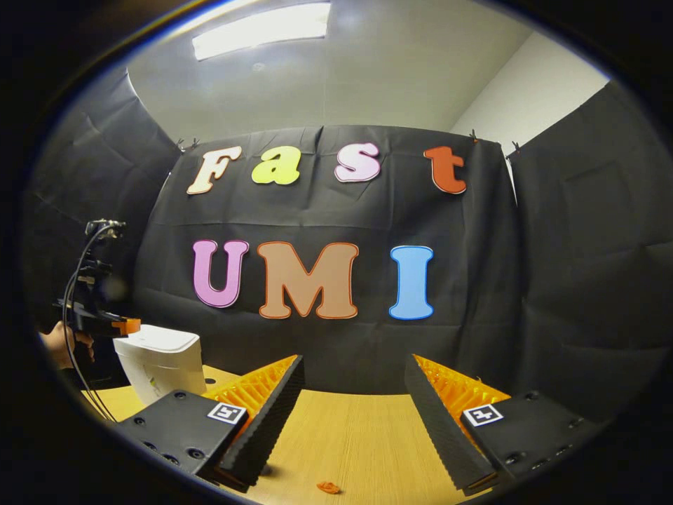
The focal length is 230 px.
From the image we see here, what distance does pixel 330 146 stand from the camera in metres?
0.95

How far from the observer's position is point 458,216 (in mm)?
767

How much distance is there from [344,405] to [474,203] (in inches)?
37.53

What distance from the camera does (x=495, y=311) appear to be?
2.152 ft

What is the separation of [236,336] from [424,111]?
7.839ft

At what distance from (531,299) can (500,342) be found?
0.22m

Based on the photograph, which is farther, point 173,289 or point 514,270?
point 173,289

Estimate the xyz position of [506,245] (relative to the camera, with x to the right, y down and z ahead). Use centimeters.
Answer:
(63.3, -5.0, 70.0)

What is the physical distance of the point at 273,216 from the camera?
84.9cm

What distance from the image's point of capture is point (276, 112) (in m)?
1.79

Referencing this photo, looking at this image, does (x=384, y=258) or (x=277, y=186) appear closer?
(x=384, y=258)

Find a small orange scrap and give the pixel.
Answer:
[329,487]

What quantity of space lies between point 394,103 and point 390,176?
1502 mm

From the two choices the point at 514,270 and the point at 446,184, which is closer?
the point at 514,270

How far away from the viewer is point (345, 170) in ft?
2.87

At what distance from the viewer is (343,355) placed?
709 mm

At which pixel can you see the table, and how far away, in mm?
[345,435], 420 mm

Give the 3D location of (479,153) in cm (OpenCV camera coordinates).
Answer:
(63.6, -53.8, 82.6)

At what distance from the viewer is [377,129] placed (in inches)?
37.47
